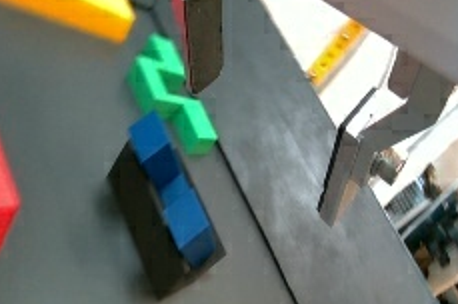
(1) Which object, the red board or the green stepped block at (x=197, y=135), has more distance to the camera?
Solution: My answer is the green stepped block.
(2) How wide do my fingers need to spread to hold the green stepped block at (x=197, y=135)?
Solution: It measures about 0.051 m.
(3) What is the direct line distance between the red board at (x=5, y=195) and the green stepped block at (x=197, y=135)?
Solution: They're about 0.281 m apart.
